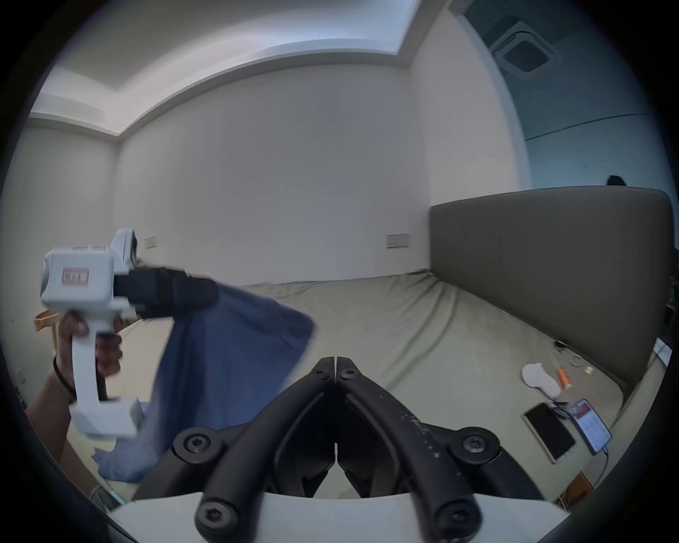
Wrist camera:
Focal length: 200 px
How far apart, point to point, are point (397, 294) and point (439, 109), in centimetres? They're about 128.5 centimetres apart.
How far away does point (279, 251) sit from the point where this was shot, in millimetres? Roughly 1416 millimetres from the viewpoint.
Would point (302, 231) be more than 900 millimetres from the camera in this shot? yes
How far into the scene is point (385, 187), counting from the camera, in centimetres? It's 134.5 centimetres away.
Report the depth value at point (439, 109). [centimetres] Looks like 96.2 centimetres.
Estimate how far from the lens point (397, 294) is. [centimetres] Roughly 105.8 centimetres.
